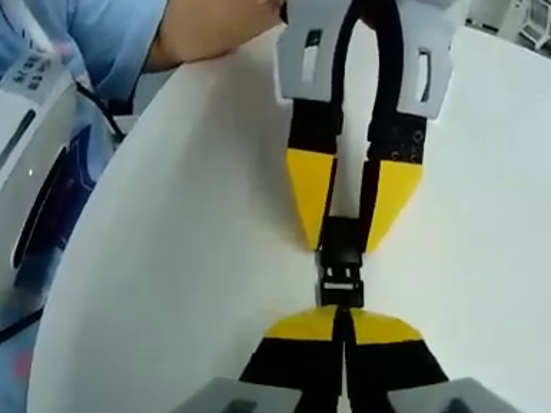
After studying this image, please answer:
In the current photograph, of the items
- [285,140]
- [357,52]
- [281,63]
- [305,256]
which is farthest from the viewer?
[357,52]

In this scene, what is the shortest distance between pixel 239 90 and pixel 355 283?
20.3 cm

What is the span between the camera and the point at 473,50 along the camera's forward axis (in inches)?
15.54

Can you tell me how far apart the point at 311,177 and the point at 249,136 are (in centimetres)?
9.6

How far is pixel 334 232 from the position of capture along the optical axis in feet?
0.534

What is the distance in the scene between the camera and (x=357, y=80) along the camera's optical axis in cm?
28.4

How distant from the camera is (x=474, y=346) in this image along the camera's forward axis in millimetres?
121

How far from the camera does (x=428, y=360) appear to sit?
72 millimetres

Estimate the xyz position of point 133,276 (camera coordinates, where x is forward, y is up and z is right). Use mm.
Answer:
(153, -39, -81)

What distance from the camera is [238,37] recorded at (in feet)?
0.877

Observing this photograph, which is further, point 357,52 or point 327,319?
point 357,52

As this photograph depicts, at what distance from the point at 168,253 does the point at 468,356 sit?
0.559ft

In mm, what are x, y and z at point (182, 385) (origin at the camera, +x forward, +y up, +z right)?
(119, -83, -48)

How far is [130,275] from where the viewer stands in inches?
6.04

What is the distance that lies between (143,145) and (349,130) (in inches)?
6.49

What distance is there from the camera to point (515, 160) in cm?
21.1

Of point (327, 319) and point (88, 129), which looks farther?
point (88, 129)

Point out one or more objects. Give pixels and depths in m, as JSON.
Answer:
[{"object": "black buckle", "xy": [341, 263], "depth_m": 0.152}]
